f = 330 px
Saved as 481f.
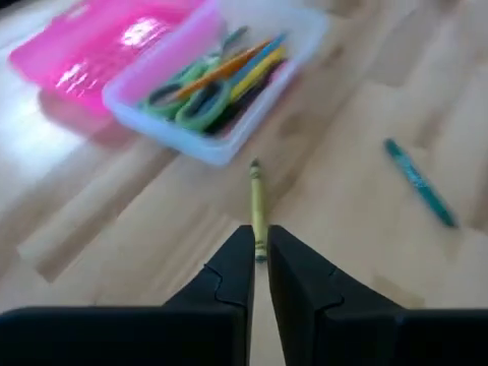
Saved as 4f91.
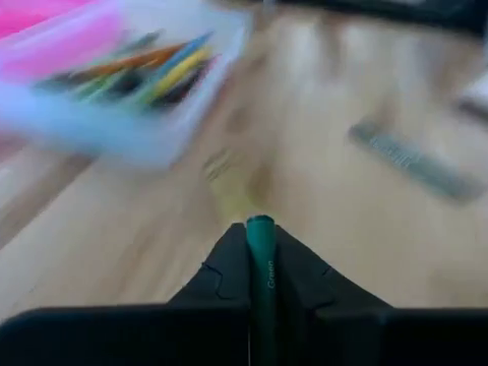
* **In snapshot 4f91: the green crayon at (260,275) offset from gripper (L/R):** left 0.3 centimetres
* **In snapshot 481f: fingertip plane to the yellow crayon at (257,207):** 14.2 centimetres
